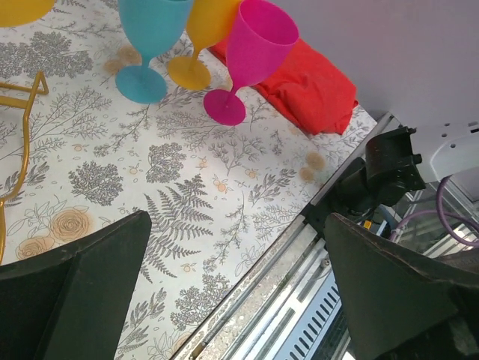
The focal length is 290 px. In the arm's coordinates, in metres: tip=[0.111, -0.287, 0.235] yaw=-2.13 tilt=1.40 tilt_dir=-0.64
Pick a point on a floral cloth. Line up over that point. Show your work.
Floral cloth: pixel (220, 189)
Going straight down, the gripper lands at: (156, 289)
Gap right in the picture ≈ 0.070 m
Gap up in the picture ≈ 0.142 m
Picture right, in the arm's axes = (cos(yaw), sin(yaw)) = (cos(-2.13), sin(-2.13)) = (-0.531, -0.848)
Picture up, in the arm's axes = (-sin(yaw), cos(yaw)) = (0.848, -0.531)
Move = gap right × picture right + gap up × picture up = 0.070 × (-0.531, -0.848) + 0.142 × (0.848, -0.531) = (0.083, -0.135) m
New position = tip + move = (0.111, -0.287) + (0.083, -0.135) = (0.194, -0.422) m
Length of the move = √(0.083² + (-0.135)²) = 0.158 m
Lined up before the move (within 0.02 m)? 0.158 ≥ 0.02, so no
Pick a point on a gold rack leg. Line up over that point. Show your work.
Gold rack leg: pixel (17, 103)
Going straight down, the gripper lands at: (156, 289)
Gap right in the picture ≈ -0.181 m
Gap up in the picture ≈ 0.174 m
Picture right, in the arm's axes = (cos(yaw), sin(yaw)) = (cos(-2.13), sin(-2.13)) = (-0.531, -0.848)
Picture up, in the arm's axes = (-sin(yaw), cos(yaw)) = (0.848, -0.531)
Move = gap right × picture right + gap up × picture up = -0.181 × (-0.531, -0.848) + 0.174 × (0.848, -0.531) = (0.244, 0.061) m
New position = tip + move = (0.111, -0.287) + (0.244, 0.061) = (0.355, -0.226) m
Length of the move = √(0.244² + 0.061²) = 0.252 m
Lined up before the move (within 0.02 m)? 0.252 ≥ 0.02, so no
